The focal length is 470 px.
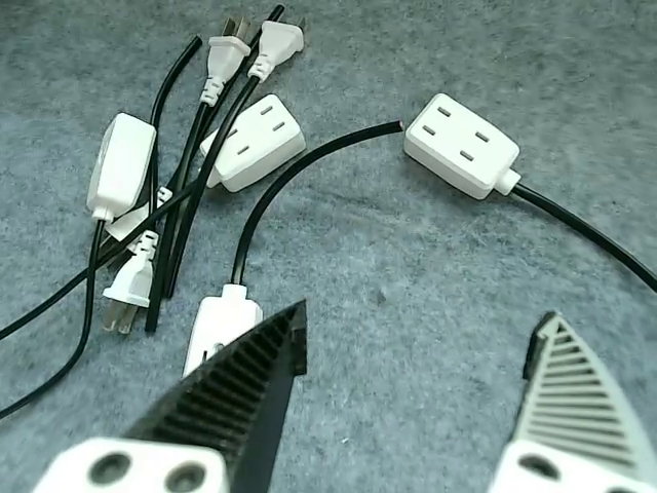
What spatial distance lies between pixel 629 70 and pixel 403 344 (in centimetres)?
18.2

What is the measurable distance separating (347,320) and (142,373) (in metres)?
0.103

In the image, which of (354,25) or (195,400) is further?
(354,25)

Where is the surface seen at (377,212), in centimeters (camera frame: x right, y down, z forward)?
(2.9, -1.5, 23.2)

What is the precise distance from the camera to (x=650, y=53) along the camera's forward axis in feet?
0.784

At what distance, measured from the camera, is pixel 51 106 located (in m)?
0.277

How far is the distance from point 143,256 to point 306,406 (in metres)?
0.106

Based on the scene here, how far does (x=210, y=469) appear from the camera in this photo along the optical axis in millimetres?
73

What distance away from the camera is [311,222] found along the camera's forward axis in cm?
23.5

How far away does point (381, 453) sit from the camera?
20.1cm

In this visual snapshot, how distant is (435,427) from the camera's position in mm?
202

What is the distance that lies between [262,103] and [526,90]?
0.447ft

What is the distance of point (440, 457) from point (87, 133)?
250 mm

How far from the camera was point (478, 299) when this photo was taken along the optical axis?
214mm

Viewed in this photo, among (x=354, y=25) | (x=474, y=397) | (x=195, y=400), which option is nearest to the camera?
(x=195, y=400)

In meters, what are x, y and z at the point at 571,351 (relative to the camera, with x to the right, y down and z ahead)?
(0.056, 0.025, 0.105)

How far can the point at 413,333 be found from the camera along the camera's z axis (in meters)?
0.214

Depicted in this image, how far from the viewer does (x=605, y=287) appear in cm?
21.0

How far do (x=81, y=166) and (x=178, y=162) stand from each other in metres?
0.056

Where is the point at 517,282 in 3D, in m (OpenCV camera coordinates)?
(0.091, 0.019, 0.215)

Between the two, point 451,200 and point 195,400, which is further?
point 451,200

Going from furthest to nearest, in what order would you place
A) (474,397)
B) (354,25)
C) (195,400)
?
(354,25) > (474,397) > (195,400)

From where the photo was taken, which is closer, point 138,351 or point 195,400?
point 195,400
